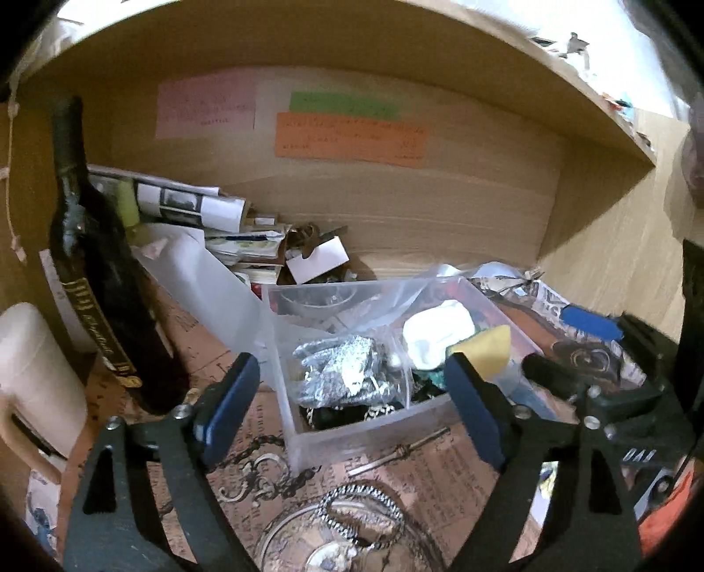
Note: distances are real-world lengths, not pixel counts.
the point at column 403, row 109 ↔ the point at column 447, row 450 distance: 41.0cm.
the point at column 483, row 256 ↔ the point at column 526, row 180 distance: 17.3cm.
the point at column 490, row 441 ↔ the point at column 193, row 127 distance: 41.6cm.
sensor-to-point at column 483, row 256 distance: 46.8cm.
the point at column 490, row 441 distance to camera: 6.4cm.
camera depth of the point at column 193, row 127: 26.9cm.
